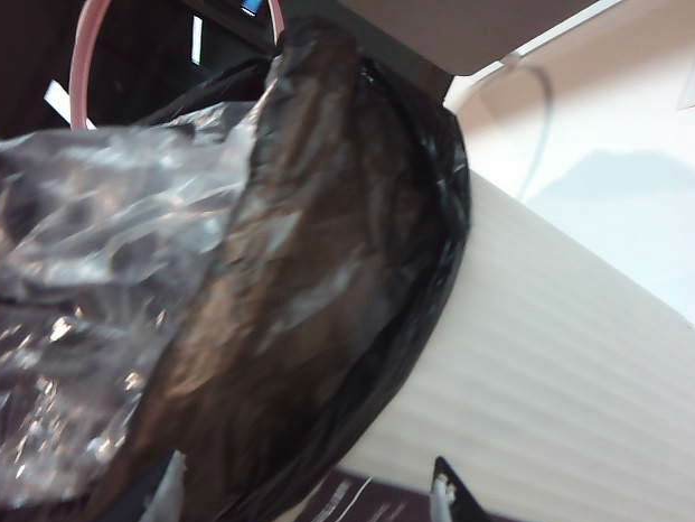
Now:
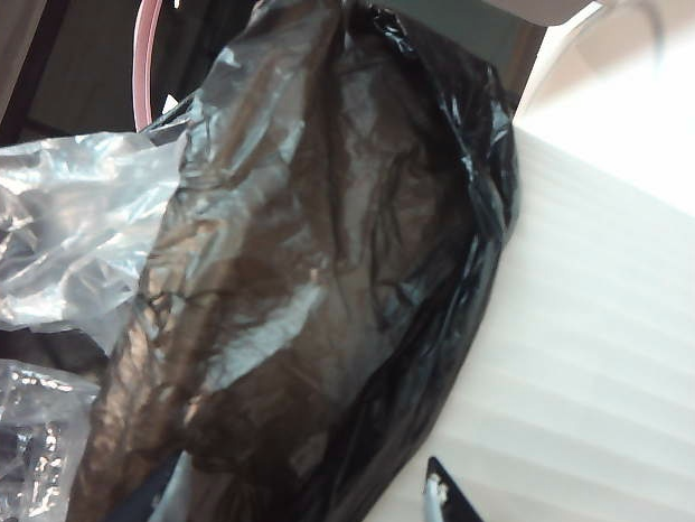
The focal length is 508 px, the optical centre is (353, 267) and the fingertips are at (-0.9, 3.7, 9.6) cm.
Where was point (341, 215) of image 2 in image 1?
[366, 212]
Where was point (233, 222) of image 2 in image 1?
[301, 210]
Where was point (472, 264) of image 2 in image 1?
[445, 258]
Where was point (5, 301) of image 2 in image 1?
[43, 263]
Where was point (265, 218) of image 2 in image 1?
[322, 209]
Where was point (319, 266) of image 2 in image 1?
[356, 246]
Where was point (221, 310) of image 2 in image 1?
[286, 274]
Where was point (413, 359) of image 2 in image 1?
[402, 325]
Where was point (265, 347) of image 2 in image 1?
[322, 301]
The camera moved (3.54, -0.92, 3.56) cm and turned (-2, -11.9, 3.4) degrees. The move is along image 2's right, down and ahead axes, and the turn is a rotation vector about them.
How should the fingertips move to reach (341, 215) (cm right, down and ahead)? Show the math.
Same point in image 1: (366, 212)
Lens distortion: small
Without the rotation = (366, 212) rotated by (2, 11.9, -3.4) degrees = (470, 188)
Parallax in x = 470 - 341 = 129 px
Pixels from centre = 470 - 353 = 117 px
Depth = (focal length * move right - pixels from centre * move ahead) / parallax = (508 * 3.54 - 117 * 3.56) / 129 = (1798.32 - 416.52) / 129 = 1381.8 / 129 = 10.7 cm
Right of the camera = (x - centre x) * depth / focal length = (341 - 353) * 10.7 / 508 = -0.3 cm
Down from the camera = (y - centre y) * depth / focal length = (215 - 267) * 10.7 / 508 = -1.1 cm
Offset = (right, down, depth) - fingertips = (-0.3, -1.1, 10.7) - (-0.9, 3.7, 9.6) = (0.6, -4.8, 1.1) cm
Between the fingers? no
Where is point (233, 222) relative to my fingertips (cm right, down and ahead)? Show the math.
Same point in image 1: (301, 210)
Lens distortion: small
Without the rotation = (301, 210) rotated by (2, 11.9, -3.4) degrees = (403, 192)
Parallax in x = 403 - 233 = 170 px
Pixels from centre = 403 - 353 = 50 px
Depth = (focal length * move right - pixels from centre * move ahead) / parallax = (508 * 3.54 - 50 * 3.56) / 170 = (1798.32 - 178) / 170 = 1620.32 / 170 = 9.5 cm
Right of the camera = (x - centre x) * depth / focal length = (233 - 353) * 9.5 / 508 = -2.2 cm
Down from the camera = (y - centre y) * depth / focal length = (222 - 267) * 9.5 / 508 = -0.8 cm
Offset = (right, down, depth) - fingertips = (-2.2, -0.8, 9.5) - (-0.9, 3.7, 9.6) = (-1.3, -4.5, -0.1) cm
Between the fingers? no
